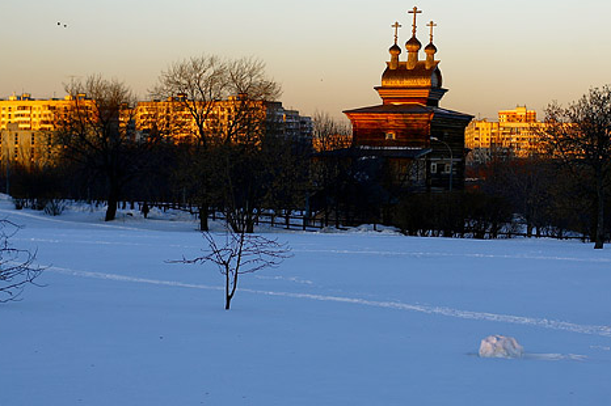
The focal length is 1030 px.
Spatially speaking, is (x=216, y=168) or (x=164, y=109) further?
(x=164, y=109)

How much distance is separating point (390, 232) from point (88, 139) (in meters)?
17.9

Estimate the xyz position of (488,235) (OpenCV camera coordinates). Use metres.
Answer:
(8.58, 1.51, 47.86)

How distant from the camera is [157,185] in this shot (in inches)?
3028

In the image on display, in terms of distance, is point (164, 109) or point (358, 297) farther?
point (164, 109)

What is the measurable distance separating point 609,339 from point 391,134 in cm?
4657

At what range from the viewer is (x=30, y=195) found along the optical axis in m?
72.1

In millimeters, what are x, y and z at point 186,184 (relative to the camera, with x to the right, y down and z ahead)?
(-5637, -911, 49220)

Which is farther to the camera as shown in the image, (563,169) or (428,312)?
(563,169)

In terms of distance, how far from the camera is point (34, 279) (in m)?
20.1

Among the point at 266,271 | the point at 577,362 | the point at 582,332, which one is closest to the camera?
the point at 577,362

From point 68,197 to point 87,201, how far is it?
307cm

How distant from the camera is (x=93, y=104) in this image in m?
55.9

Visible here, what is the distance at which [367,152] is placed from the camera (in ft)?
184

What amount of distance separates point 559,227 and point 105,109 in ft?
81.2

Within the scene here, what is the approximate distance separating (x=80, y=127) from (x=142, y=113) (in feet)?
26.8

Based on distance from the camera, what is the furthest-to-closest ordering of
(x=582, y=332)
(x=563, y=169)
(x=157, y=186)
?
(x=157, y=186) → (x=563, y=169) → (x=582, y=332)

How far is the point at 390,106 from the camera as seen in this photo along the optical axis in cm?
6114

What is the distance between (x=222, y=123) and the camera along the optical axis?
5189 centimetres

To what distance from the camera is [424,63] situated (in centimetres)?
6370

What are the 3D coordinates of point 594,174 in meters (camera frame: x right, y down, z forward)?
(11.21, -1.09, 39.31)

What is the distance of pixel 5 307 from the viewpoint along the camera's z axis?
50.1 feet

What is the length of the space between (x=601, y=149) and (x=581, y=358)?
90.8 ft
